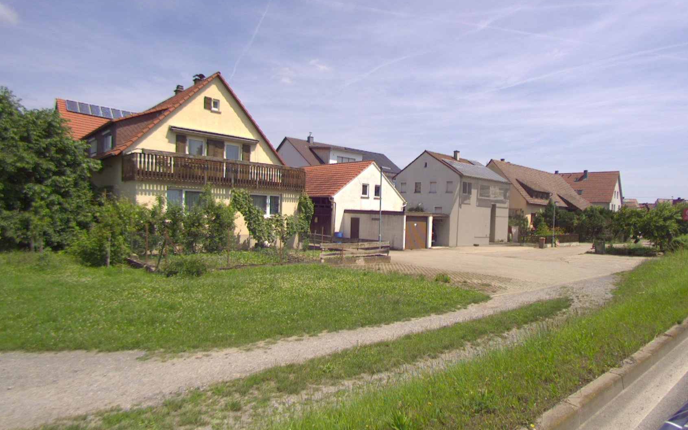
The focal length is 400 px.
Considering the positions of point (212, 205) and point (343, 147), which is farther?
point (343, 147)

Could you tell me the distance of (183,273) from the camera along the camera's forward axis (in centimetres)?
1156

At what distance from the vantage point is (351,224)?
3052cm

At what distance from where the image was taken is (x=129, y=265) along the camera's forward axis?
47.6 feet

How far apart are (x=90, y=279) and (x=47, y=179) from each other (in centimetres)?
1077

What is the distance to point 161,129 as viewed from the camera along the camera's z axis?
2055 centimetres

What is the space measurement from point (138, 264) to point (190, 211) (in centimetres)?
446

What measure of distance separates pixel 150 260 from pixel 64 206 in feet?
18.2

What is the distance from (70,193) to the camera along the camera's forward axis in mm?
18948

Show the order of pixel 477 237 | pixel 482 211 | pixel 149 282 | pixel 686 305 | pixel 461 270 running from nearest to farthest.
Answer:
pixel 686 305 → pixel 149 282 → pixel 461 270 → pixel 477 237 → pixel 482 211

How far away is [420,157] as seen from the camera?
45356mm

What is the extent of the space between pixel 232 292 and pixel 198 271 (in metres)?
3.07

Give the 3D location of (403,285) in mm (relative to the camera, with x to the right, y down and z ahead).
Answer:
(1562, 1781, 10500)

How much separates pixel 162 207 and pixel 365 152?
107 feet

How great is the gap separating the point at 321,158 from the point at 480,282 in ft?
115

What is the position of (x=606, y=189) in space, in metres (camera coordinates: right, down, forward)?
(49.96, -4.62, 75.65)

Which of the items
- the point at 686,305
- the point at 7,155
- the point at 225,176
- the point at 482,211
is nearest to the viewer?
the point at 686,305

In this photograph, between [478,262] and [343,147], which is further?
[343,147]

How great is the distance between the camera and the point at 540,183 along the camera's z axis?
59189mm

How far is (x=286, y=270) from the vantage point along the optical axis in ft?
42.9

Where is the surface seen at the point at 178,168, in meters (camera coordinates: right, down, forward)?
(-7.65, -2.05, 18.87)

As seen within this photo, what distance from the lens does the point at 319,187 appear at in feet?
108

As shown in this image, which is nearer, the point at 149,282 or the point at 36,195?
the point at 149,282
